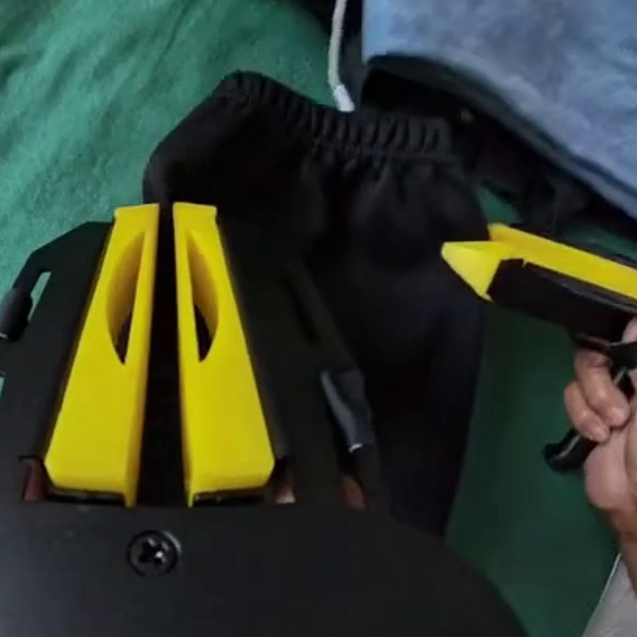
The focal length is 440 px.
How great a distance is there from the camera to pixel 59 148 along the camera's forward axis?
257 mm

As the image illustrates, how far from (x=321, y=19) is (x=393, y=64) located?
0.281ft

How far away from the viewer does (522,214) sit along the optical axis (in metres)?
0.40

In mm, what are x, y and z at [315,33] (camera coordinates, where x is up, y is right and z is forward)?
(251, 12, 345)

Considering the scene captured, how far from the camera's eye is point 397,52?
27.3 centimetres

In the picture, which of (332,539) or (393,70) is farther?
(393,70)

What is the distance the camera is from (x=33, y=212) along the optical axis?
0.813 feet

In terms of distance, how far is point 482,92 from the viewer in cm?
30.1

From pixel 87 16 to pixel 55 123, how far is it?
116mm

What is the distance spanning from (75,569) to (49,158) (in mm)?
299

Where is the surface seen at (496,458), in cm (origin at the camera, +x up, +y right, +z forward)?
(-11.7, 15.1, 35.9)

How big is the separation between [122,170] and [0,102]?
0.406 feet

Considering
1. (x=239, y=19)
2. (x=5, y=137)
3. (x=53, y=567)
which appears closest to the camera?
(x=53, y=567)

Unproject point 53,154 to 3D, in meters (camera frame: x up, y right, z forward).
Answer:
(0.114, -0.186, 0.256)

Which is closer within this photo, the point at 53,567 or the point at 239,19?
the point at 53,567

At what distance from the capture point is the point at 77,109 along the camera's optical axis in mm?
264

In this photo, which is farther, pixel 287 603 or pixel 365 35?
pixel 365 35

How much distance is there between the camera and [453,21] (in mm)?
280

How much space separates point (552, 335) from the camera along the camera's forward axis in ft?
1.30

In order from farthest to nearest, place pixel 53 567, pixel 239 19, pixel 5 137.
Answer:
pixel 239 19
pixel 5 137
pixel 53 567

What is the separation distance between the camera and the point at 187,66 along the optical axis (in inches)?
11.75

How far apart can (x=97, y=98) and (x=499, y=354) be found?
0.38 meters
